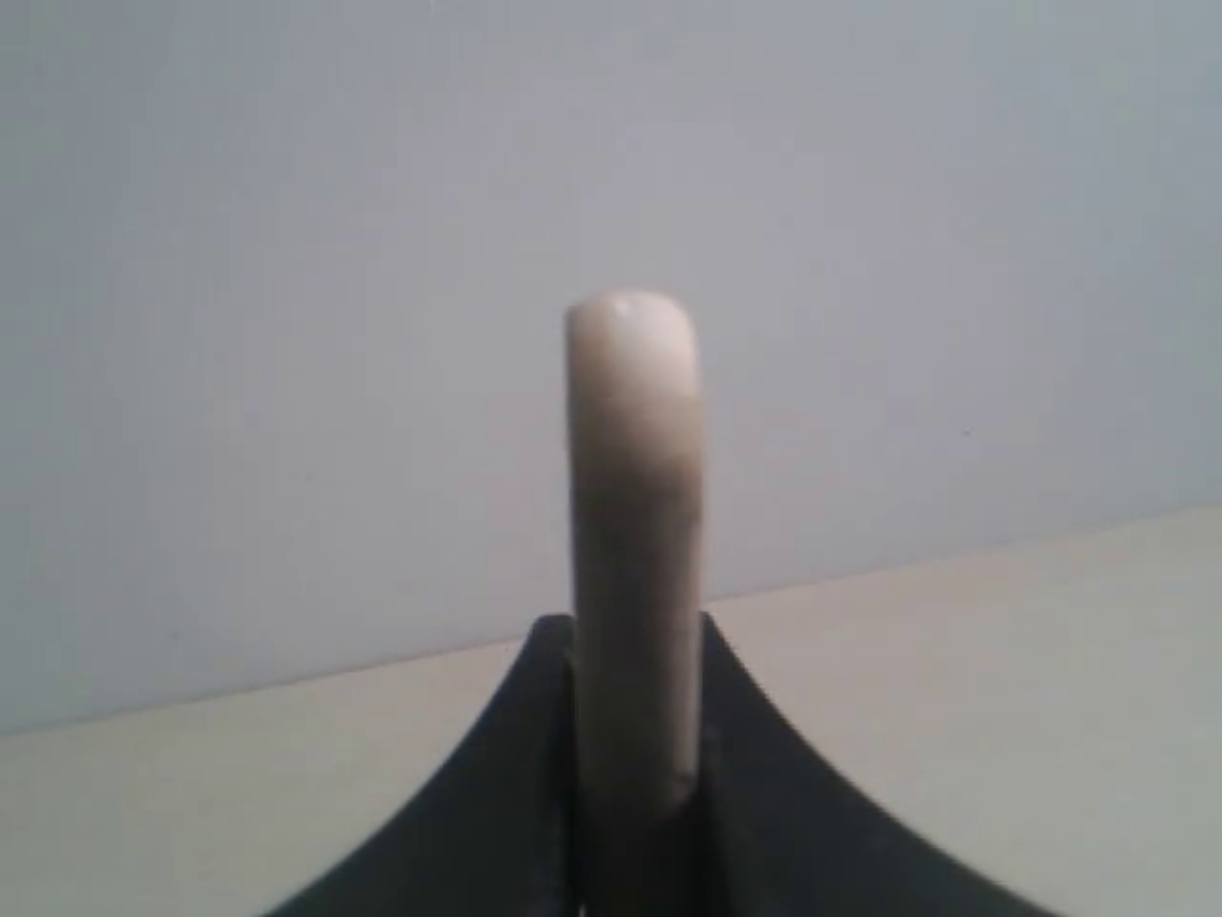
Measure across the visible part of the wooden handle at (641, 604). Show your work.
Real size: about 1.0 cm
Endpoints: (575, 606), (697, 603)
Size in the image = sqrt((697 - 575)^2 + (606 - 603)^2) = 122 px
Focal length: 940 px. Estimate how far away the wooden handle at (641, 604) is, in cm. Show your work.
Distance = focal length * real size / size in the image = 940 * 1.0 / 122 = 7.7 cm
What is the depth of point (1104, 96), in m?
0.474
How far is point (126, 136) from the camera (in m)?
0.420
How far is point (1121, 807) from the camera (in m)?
0.393
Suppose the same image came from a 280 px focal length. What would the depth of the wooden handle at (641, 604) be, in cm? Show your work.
Distance = focal length * real size / size in the image = 280 * 1.0 / 122 = 2.3 cm
